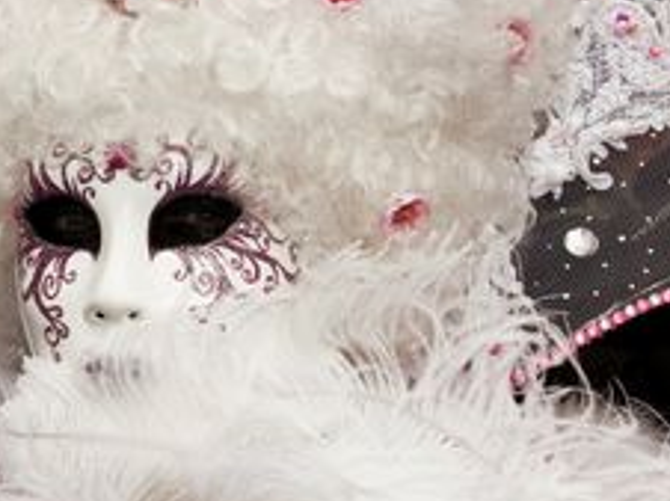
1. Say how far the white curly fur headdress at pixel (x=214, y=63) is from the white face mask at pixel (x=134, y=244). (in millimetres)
Close to 116 millimetres.
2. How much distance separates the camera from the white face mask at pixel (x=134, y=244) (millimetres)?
Close to 1254 millimetres.
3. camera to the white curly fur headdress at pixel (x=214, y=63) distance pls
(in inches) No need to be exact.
Somewhere near 49 inches.
